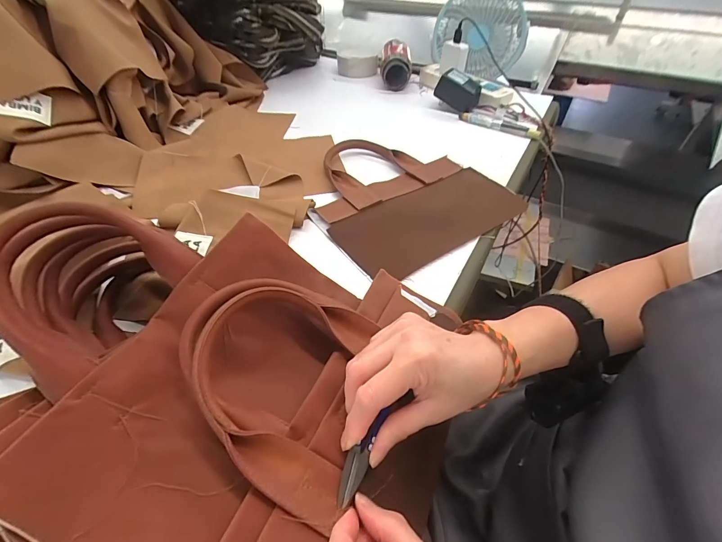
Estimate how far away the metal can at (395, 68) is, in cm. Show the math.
Endpoints: (395, 38), (395, 91)
True size: about 11.0 cm
Apparent size = 91 - 38 = 53 px
Focal length: about 360 px
Depth = focal length * true size / apparent size = 360 * 11.0 / 53 = 74.7 cm
